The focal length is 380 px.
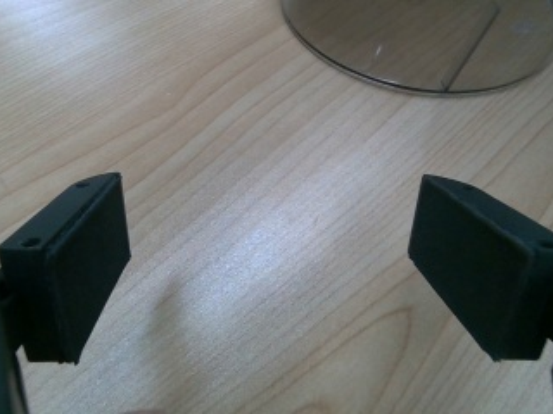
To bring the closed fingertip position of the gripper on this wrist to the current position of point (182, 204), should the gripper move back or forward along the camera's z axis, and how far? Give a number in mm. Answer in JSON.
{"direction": "forward", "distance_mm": 30}

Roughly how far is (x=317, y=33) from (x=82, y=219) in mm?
153

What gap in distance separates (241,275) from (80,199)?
6.0 cm

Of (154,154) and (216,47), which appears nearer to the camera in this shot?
(154,154)

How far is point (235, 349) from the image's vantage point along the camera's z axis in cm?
11.4

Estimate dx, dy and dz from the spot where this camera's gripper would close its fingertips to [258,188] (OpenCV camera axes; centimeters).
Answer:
(-0.4, -0.2, 3.4)

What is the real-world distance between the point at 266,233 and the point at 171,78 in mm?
89

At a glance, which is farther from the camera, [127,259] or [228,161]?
[228,161]

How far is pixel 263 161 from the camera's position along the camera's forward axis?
0.487 feet

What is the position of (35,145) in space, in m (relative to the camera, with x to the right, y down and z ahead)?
(-0.100, -0.025, 0.148)

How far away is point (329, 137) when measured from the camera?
15.6cm

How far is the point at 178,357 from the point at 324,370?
4.4 cm

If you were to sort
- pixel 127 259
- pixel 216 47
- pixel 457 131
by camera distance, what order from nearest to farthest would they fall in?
pixel 127 259, pixel 457 131, pixel 216 47

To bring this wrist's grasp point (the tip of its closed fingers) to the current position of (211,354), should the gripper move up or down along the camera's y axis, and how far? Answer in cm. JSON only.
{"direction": "down", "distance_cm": 5.0}

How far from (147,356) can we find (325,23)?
0.559 ft

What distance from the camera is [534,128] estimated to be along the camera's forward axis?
0.535ft

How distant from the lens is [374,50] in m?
0.181

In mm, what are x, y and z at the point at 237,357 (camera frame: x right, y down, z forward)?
(-12, 46, 113)

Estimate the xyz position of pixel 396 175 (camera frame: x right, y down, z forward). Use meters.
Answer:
(0.046, -0.012, 0.148)

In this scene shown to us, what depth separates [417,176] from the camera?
148 millimetres

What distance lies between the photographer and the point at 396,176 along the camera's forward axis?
0.148 meters

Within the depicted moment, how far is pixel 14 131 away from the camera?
151mm

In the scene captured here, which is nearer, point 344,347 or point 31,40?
point 344,347

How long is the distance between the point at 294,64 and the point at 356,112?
0.039m

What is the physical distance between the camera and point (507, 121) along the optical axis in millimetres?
164

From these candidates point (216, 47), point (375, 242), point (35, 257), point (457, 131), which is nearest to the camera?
point (35, 257)

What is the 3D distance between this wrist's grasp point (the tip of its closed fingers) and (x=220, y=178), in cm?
4.1
